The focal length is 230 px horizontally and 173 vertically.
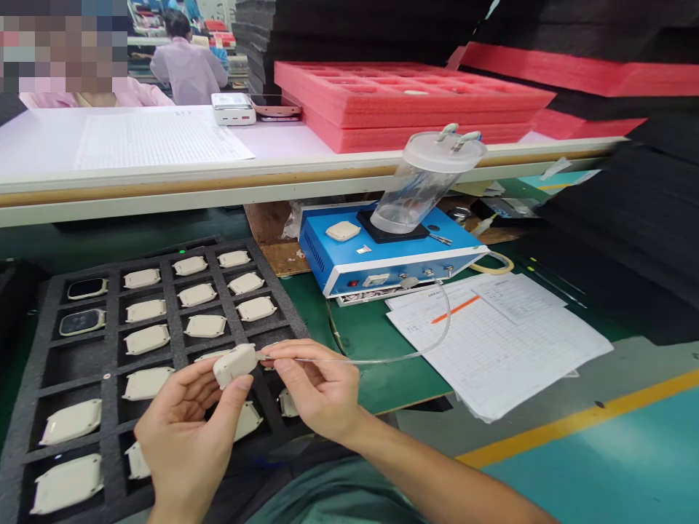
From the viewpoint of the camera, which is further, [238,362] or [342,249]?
[342,249]

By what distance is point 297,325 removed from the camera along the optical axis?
30.0 cm

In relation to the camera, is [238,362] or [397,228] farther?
[397,228]

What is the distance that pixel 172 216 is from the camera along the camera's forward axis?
53.8cm

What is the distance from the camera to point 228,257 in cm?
36.1

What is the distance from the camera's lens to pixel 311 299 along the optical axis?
16.73 inches

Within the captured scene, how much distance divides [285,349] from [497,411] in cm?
33.1

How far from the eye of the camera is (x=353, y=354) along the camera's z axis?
36.8cm

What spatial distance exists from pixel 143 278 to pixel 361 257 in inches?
13.21

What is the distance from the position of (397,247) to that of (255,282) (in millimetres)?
227

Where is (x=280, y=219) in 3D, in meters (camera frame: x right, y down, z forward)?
(-0.166, -0.138, 0.551)

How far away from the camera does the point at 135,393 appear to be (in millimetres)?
200

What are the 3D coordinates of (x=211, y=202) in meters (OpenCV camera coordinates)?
(-0.183, -0.108, 0.284)

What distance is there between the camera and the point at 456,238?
421 millimetres

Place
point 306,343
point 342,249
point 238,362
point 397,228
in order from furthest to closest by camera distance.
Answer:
1. point 397,228
2. point 342,249
3. point 306,343
4. point 238,362

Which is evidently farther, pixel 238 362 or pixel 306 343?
pixel 306 343

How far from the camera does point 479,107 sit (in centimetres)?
36.6

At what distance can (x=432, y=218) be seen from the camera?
45.0 centimetres

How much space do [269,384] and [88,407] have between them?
186 millimetres

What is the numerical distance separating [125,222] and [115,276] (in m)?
0.37

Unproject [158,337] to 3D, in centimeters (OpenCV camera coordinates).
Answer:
(-23.6, 12.7, 24.5)

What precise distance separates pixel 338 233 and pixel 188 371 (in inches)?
11.13

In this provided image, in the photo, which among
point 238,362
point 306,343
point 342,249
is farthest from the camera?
point 342,249
